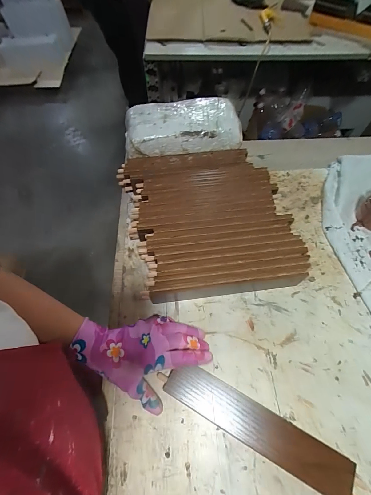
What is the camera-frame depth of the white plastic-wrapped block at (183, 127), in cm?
52.3
